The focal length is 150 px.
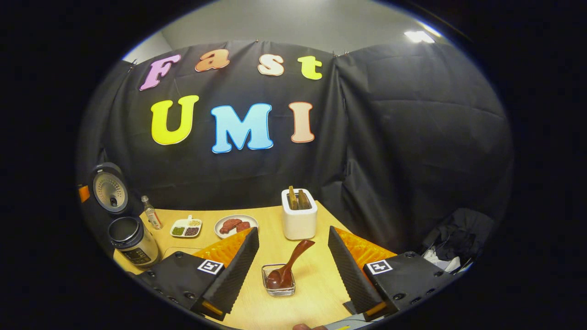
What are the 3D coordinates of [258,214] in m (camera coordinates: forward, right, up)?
(0.705, -0.190, -0.272)

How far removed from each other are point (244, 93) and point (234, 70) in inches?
8.71

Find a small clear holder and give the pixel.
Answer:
[279, 280]

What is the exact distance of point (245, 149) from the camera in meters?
0.817

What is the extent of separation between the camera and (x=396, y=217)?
0.702m

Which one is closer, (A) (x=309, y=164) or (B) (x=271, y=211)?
(B) (x=271, y=211)

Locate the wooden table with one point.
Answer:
(316,293)

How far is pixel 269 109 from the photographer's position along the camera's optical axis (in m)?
0.838

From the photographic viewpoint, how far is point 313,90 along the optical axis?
95.6 centimetres

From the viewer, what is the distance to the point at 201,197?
74.9cm

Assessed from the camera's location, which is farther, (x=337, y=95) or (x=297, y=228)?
(x=337, y=95)

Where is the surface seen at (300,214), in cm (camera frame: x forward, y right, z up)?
(48.0, 1.4, -17.9)

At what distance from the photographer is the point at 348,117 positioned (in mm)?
1017

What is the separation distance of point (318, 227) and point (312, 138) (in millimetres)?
661

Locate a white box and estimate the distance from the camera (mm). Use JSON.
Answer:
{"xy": [299, 220], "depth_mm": 487}

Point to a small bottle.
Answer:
(151, 213)

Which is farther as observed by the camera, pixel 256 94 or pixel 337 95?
pixel 337 95

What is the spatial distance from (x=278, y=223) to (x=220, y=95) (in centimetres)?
87.0

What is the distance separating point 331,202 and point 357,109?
79.1 centimetres

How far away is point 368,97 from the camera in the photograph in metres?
0.813

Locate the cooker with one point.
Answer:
(133,243)

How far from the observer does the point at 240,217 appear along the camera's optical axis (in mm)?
640
